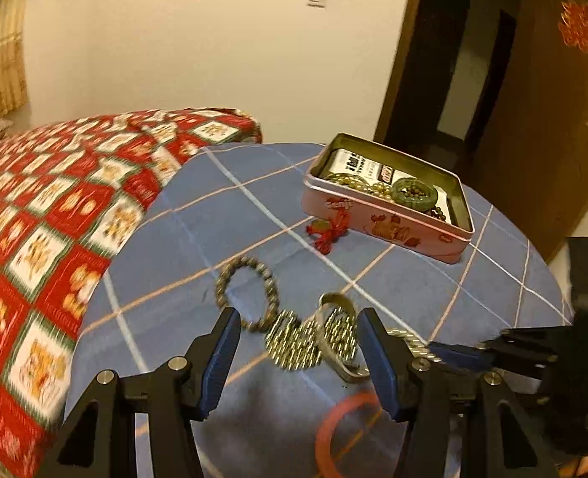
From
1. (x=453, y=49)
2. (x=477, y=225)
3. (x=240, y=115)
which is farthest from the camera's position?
(x=453, y=49)

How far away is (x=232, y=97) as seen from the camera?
130.4cm

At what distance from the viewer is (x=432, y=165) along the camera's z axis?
1.095ft

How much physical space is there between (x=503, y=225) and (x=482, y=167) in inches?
58.88

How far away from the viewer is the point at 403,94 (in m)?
2.417

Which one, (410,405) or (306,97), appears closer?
(410,405)

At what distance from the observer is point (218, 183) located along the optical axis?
0.993 feet

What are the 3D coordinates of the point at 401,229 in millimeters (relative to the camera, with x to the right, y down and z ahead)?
(113, -10, 259)

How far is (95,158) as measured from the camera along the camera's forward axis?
0.334 meters

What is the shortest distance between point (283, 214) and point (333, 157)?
15.3cm

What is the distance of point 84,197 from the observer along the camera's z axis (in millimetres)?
263

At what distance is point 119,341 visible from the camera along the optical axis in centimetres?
14.7

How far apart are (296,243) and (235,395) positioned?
0.502 feet

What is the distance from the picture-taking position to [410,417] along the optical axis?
0.193 feet

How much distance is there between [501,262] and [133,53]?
6.391 feet

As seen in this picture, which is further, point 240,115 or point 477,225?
point 240,115

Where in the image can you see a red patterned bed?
[42,208]

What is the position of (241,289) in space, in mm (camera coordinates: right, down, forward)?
(-43, 42, 208)
